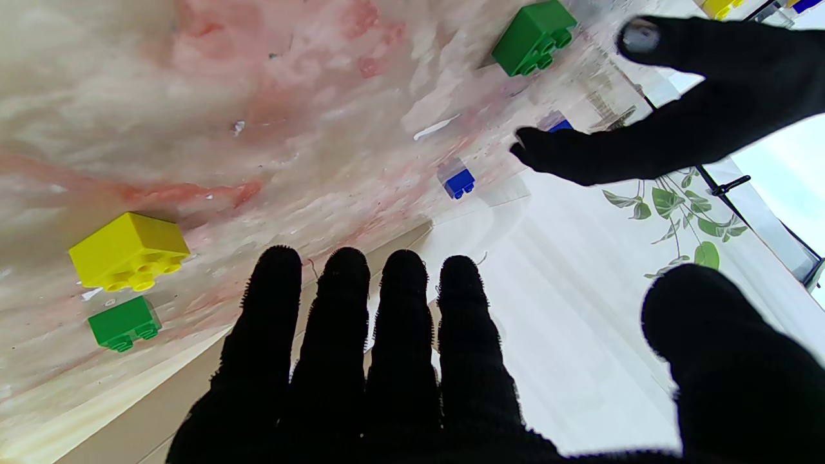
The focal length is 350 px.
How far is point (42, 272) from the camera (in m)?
0.156
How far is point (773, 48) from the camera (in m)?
0.160
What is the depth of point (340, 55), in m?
0.142
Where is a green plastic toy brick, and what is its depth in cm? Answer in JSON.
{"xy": [124, 324], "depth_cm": 22.9}
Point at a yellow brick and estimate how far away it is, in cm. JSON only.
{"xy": [136, 250], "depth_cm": 15.0}
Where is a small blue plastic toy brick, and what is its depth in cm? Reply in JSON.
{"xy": [459, 185], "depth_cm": 43.9}
